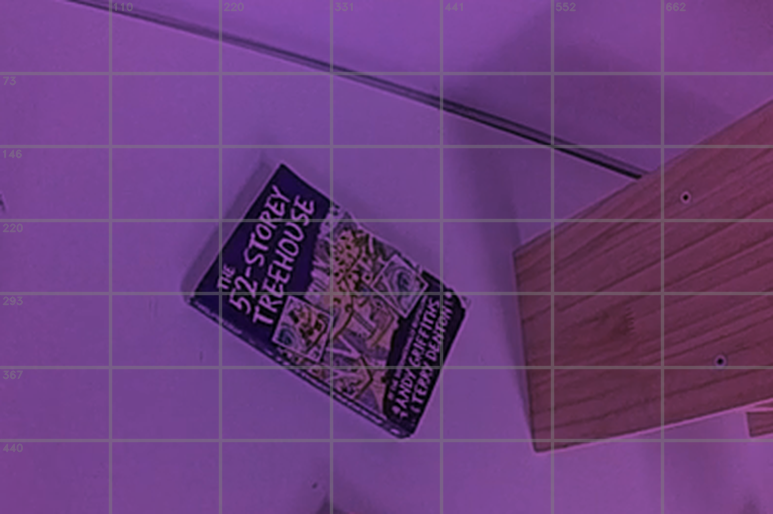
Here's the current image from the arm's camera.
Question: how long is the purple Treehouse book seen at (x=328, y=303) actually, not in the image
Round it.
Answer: 0.20 metres.

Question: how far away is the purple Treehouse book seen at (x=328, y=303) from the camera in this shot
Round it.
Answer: 0.50 metres.

